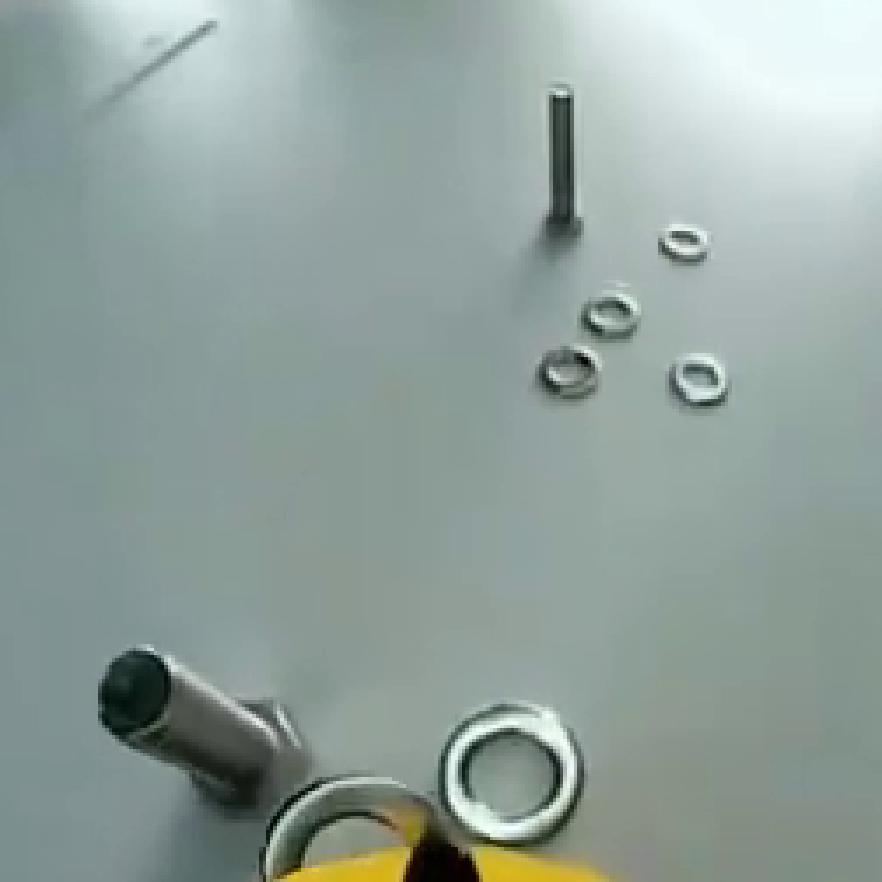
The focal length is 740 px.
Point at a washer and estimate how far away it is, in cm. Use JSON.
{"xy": [491, 722], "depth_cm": 18.0}
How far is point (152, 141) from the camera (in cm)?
34.4
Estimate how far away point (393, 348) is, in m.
0.24
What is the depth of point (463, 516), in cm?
21.0
